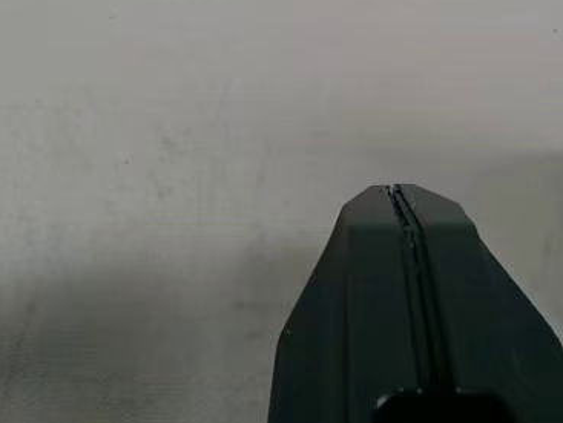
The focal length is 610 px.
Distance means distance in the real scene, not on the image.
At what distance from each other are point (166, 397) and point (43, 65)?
115mm

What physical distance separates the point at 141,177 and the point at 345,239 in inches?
3.88

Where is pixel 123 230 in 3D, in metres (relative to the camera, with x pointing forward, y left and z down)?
(0.150, 0.037, 0.004)

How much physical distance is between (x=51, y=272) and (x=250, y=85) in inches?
3.52

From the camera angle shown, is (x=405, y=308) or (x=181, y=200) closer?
(x=405, y=308)

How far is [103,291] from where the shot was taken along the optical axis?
0.452ft

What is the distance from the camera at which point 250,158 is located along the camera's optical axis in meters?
0.174

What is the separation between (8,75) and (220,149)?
6.7 cm

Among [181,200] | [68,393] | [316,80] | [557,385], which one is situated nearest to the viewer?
[557,385]

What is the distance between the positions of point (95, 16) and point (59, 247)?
0.335 ft

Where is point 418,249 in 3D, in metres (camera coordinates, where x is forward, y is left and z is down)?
(0.072, -0.016, 0.005)

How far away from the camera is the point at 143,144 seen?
0.171 m

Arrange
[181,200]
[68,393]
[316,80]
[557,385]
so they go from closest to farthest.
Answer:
[557,385] < [68,393] < [181,200] < [316,80]

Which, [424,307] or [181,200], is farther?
[181,200]

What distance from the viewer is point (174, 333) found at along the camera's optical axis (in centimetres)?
13.4

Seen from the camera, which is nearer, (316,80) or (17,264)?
(17,264)

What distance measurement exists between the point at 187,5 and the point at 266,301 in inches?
5.23

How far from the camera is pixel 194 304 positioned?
0.139 metres

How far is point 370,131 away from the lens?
19.0cm

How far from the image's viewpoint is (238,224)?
15.6 cm

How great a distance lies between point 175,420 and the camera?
4.77 inches

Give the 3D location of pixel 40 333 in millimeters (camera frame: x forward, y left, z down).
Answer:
(130, 48, 24)

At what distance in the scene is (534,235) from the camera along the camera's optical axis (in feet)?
0.554
